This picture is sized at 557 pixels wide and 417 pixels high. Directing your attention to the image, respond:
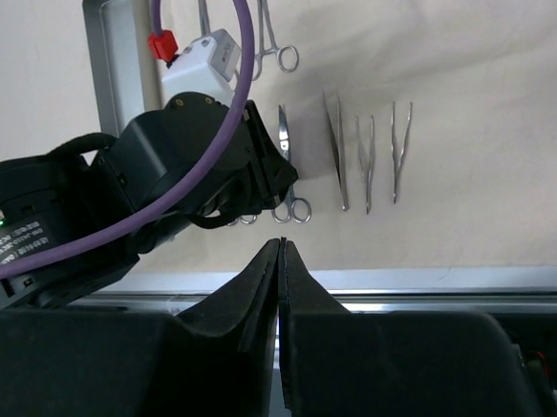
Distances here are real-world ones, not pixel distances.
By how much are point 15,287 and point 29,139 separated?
548 millimetres

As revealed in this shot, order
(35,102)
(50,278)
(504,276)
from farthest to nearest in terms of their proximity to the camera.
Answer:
(35,102), (504,276), (50,278)

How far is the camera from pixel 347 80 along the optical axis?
1.272 ft

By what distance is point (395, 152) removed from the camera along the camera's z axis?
377mm

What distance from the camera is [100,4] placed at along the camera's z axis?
515 millimetres

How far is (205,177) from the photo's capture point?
0.675 feet

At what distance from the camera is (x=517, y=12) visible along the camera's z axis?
0.313m

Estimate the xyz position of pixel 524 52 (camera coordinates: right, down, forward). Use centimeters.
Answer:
(21.6, -13.7, 31.5)

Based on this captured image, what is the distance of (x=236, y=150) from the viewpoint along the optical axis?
0.721 ft

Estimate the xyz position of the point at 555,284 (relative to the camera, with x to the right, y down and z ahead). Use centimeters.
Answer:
(25.6, 7.1, 33.4)

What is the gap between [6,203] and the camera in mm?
200

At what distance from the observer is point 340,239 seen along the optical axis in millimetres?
419

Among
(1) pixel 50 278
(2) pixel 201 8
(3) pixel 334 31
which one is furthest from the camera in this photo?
(2) pixel 201 8

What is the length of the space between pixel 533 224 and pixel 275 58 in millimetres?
313

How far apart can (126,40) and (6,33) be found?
26.6cm

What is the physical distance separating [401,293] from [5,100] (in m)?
0.704

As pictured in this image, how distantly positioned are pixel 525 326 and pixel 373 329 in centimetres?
39.4

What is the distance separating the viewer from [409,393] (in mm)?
29

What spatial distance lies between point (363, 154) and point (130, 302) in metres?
0.423

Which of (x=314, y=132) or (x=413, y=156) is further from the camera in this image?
(x=314, y=132)

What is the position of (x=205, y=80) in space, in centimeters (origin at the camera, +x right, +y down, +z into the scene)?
(-5.5, -9.7, 28.5)

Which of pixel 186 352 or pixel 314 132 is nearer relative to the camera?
pixel 186 352

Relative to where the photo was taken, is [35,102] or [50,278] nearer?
[50,278]
